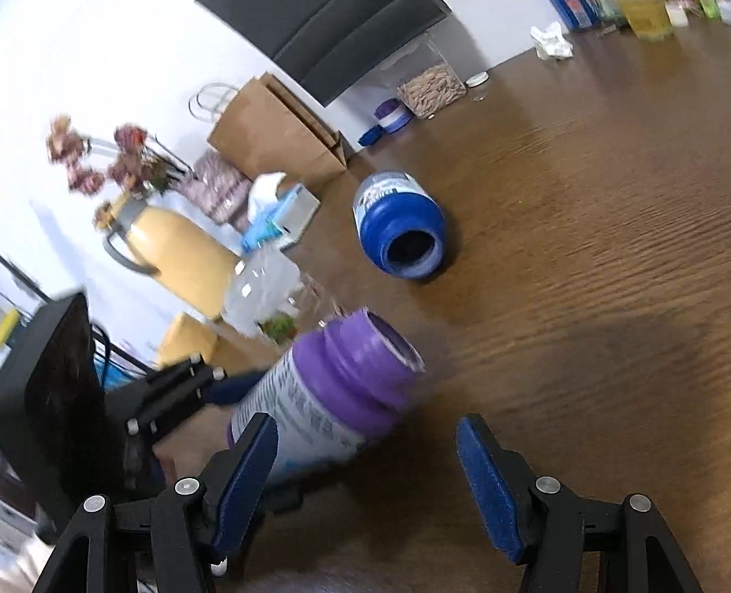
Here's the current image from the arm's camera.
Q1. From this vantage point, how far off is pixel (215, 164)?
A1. 65.5 cm

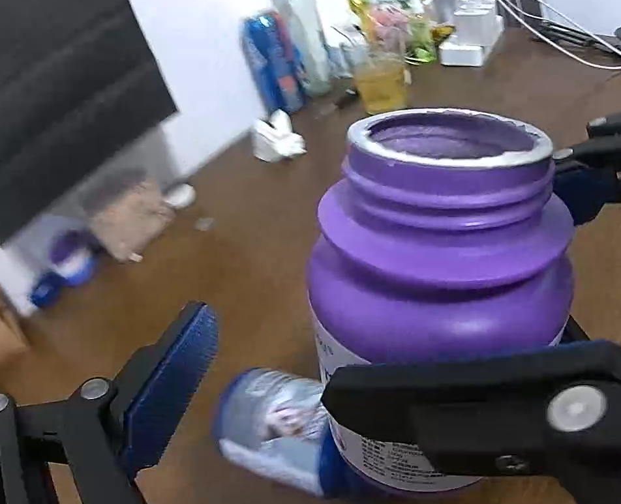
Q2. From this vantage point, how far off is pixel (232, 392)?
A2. 20.7 cm

